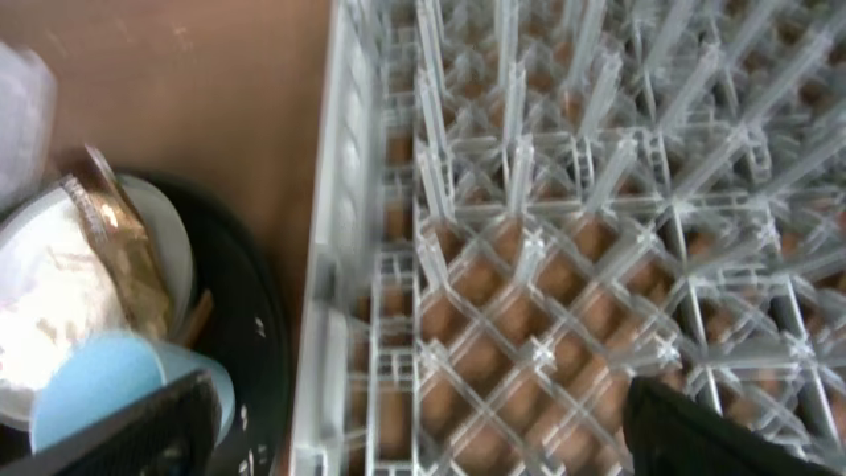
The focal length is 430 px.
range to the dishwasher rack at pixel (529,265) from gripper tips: 0.168 meters
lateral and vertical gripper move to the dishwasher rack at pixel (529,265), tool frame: 0.063 meters to the right, then 0.047 meters down
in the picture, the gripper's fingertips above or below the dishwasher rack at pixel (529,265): below
